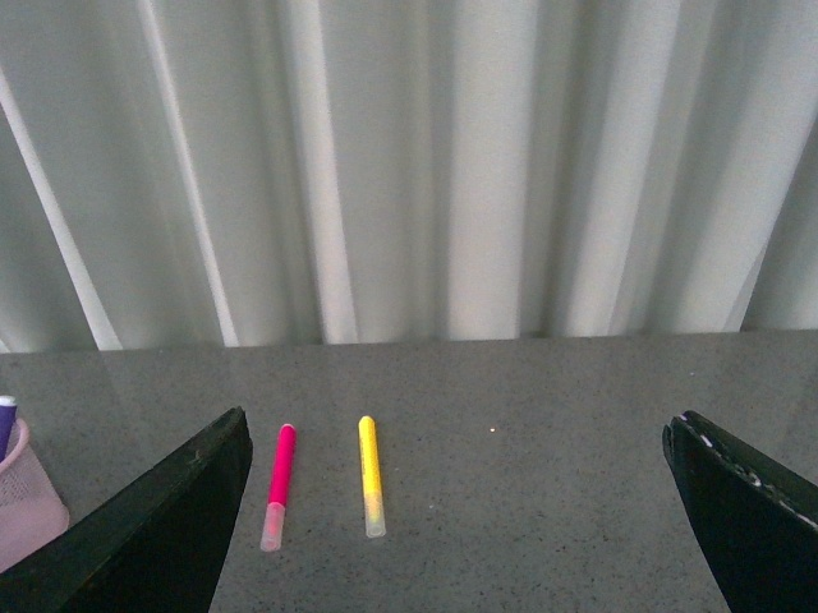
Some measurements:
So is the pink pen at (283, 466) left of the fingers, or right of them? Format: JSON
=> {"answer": "left"}
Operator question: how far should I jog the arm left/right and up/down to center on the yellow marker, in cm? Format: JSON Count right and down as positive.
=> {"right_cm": -4.3, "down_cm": 28.2}
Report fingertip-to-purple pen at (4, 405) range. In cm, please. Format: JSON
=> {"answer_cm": 40.3}
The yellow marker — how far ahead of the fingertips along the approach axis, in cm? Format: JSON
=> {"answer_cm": 24.7}
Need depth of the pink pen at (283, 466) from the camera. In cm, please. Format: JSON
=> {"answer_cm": 46.4}
